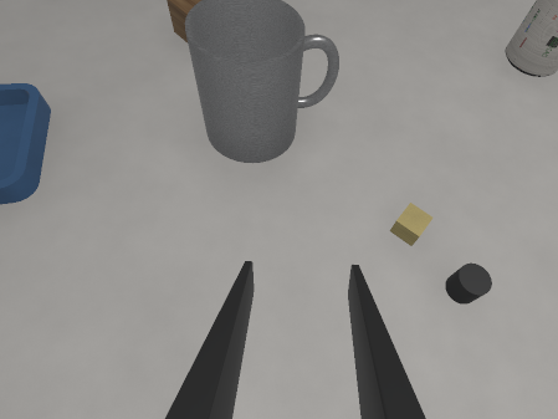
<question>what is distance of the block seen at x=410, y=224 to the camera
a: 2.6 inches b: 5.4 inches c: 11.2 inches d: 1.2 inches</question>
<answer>c</answer>
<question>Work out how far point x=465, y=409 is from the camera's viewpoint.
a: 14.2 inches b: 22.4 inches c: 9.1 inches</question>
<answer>c</answer>
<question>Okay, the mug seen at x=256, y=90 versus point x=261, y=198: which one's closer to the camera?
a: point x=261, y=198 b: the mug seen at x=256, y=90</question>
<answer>b</answer>
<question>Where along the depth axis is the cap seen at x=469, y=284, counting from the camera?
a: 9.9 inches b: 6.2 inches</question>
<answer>a</answer>
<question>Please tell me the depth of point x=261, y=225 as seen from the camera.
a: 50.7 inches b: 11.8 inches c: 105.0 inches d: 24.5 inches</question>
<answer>b</answer>
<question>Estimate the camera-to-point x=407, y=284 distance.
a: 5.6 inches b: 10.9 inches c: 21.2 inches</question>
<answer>b</answer>
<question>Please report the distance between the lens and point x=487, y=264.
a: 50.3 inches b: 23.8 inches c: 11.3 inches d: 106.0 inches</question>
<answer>c</answer>
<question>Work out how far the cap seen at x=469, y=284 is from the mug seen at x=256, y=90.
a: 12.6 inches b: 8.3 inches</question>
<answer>b</answer>
